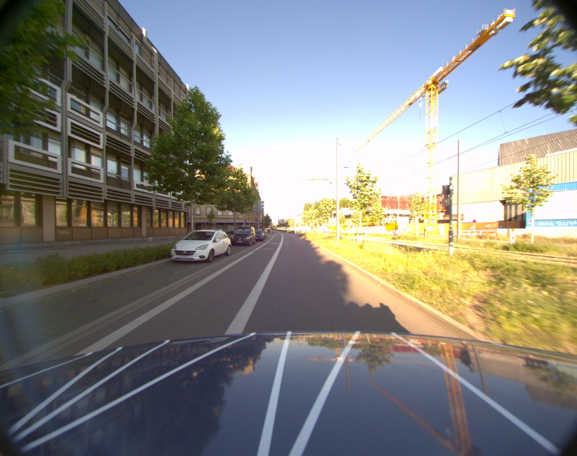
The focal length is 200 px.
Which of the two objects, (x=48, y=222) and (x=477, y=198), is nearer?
(x=48, y=222)

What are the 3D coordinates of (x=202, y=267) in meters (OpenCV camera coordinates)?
(-3.75, 1.60, 8.71)

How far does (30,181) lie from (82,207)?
11.6 feet

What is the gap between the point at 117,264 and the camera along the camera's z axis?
7179 millimetres

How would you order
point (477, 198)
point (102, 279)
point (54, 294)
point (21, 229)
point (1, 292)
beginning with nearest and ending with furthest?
1. point (1, 292)
2. point (54, 294)
3. point (102, 279)
4. point (21, 229)
5. point (477, 198)

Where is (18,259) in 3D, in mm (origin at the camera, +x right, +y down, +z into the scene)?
(-12305, 1334, 9181)

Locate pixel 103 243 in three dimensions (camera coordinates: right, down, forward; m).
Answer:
(-14.67, 1.06, 15.97)

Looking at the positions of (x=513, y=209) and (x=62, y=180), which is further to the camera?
(x=513, y=209)

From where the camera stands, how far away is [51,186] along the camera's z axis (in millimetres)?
11857

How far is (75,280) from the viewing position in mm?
5686

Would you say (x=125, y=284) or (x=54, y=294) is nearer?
(x=54, y=294)

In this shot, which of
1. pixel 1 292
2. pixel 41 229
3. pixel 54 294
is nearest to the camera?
pixel 1 292

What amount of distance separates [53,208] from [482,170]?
80264 millimetres

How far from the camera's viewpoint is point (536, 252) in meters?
11.2

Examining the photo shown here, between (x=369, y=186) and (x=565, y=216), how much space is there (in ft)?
133

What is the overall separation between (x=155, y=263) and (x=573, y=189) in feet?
173

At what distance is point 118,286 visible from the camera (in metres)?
5.86

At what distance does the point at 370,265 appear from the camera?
8.12 m

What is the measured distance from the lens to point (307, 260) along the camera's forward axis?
417 inches

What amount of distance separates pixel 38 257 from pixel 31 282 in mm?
8146

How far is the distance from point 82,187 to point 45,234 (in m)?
3.47

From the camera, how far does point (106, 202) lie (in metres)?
16.2

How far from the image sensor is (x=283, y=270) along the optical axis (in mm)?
7962
